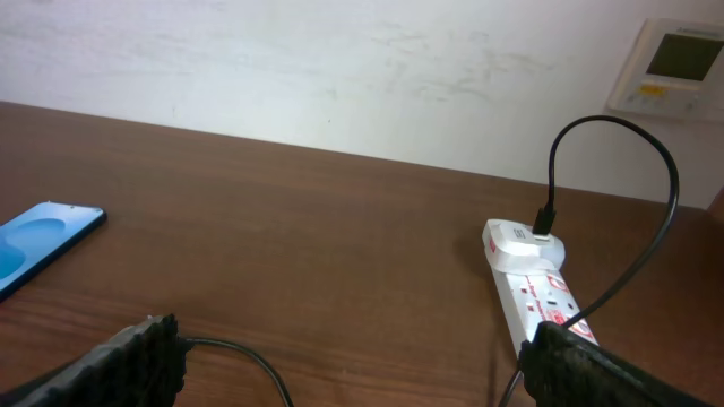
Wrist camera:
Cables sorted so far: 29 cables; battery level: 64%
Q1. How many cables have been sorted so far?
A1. 29 cables have been sorted so far.

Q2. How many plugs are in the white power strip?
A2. There is one black plug on top of it.

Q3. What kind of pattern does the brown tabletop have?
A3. A wood grain pattern

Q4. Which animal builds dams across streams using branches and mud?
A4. The beaver

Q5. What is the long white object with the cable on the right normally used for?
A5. It is used to supply electricity to devices that are plugged into it.

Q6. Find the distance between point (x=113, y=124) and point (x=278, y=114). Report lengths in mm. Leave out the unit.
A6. 282

